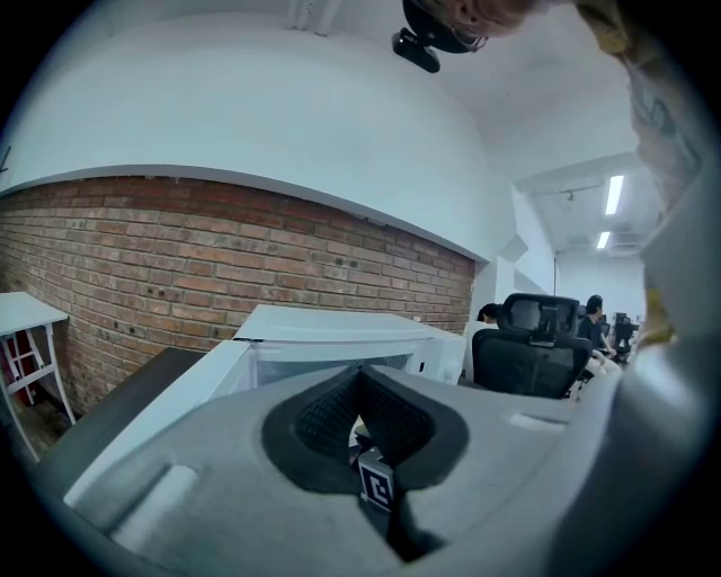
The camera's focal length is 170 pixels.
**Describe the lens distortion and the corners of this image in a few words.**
Fisheye distortion with dark corners

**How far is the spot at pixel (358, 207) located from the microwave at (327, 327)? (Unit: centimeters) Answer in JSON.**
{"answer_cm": 55.2}

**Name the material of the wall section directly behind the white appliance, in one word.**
Brick

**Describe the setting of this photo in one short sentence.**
It is an indoor office-like room with a brick and white wall.

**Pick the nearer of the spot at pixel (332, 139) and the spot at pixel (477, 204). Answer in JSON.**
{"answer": "spot at pixel (332, 139)"}

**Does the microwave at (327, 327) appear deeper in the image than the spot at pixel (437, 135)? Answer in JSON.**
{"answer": false}

